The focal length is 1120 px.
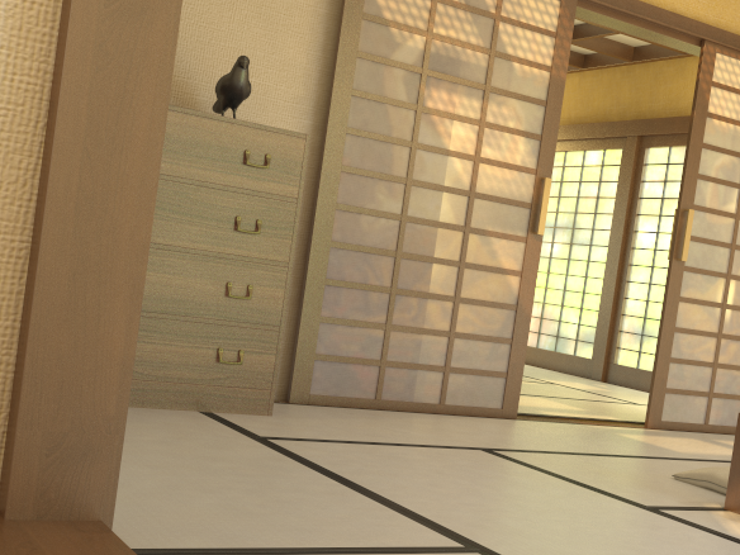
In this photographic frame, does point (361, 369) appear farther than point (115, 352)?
Yes

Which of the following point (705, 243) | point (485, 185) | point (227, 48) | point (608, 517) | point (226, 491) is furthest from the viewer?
point (705, 243)

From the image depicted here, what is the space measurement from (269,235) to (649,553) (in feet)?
7.47

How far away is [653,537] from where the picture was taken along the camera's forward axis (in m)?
3.21

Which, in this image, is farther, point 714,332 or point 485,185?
point 714,332

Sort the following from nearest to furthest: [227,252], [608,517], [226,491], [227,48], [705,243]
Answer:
[226,491] < [608,517] < [227,252] < [227,48] < [705,243]

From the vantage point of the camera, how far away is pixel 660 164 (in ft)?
31.8

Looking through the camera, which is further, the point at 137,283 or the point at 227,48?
the point at 227,48

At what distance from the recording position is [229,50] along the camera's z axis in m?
5.20

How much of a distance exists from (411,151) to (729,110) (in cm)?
217

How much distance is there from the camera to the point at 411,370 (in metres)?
5.62

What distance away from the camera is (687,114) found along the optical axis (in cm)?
945

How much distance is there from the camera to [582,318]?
1038 cm

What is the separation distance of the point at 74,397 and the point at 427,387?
372 centimetres

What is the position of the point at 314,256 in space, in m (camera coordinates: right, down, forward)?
(-0.26, -0.10, 5.33)

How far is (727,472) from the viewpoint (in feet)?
14.0

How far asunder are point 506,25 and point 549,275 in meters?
5.43

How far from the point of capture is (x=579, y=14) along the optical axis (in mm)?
6136

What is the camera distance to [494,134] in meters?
5.76

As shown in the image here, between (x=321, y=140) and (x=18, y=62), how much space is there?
3.41m

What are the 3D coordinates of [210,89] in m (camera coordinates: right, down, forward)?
(-0.71, -0.84, 5.17)

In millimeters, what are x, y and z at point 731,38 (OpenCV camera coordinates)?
(2123, -1406, 6507)

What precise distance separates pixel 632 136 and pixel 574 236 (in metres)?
1.17
